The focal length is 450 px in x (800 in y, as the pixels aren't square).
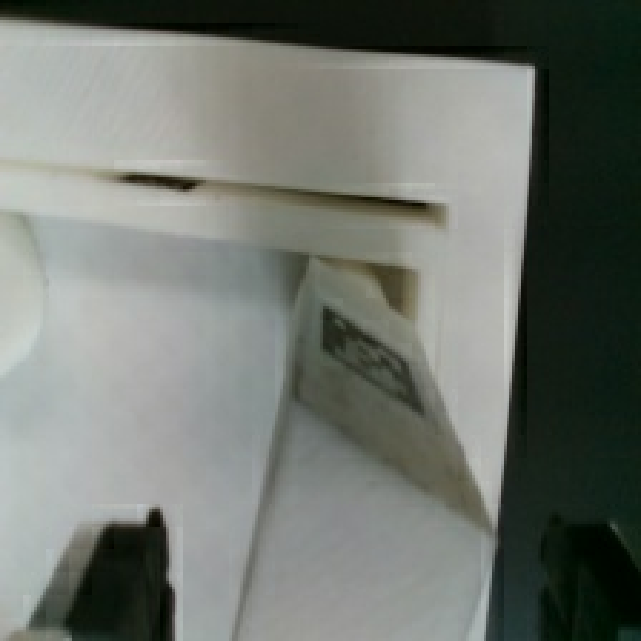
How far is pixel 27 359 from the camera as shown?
0.15 metres

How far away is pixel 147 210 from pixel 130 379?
0.154 ft

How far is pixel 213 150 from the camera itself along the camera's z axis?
11.9 centimetres

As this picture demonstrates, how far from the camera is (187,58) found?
0.12 metres

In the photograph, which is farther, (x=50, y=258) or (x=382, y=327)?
(x=50, y=258)

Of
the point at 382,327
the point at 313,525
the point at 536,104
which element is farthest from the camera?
the point at 536,104

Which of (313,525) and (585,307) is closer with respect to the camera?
(313,525)

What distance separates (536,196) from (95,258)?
0.468 ft

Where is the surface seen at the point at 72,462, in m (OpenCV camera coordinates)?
(-0.088, 0.029, 0.158)

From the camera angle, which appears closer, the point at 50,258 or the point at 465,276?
the point at 465,276

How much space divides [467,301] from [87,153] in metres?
0.10

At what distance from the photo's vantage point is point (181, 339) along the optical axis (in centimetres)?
15.1

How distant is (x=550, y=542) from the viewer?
8.1 centimetres

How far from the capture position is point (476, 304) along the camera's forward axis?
4.81 inches

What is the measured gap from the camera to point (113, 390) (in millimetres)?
154

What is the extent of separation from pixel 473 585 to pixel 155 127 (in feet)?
0.32

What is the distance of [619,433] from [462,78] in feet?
0.31

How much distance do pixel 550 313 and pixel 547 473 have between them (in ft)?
0.11

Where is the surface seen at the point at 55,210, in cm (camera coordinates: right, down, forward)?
(-7.3, -1.6, 12.2)

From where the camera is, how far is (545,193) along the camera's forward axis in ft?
0.47

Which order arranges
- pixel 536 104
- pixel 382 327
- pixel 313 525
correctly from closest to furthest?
pixel 313 525
pixel 382 327
pixel 536 104

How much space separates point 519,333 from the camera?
5.95 inches

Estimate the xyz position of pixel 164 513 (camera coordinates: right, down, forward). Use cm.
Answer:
(-5.7, 3.9, 16.0)
